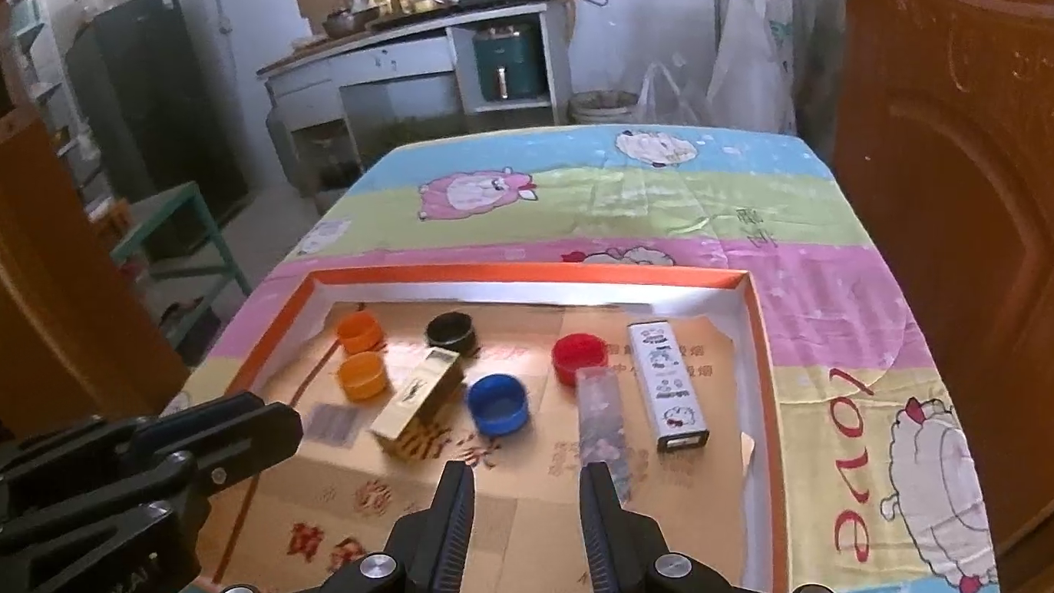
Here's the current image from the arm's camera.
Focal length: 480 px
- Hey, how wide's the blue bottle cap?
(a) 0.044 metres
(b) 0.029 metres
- (b)
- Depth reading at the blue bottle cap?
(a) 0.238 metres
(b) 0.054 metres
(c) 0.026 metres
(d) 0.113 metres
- (a)
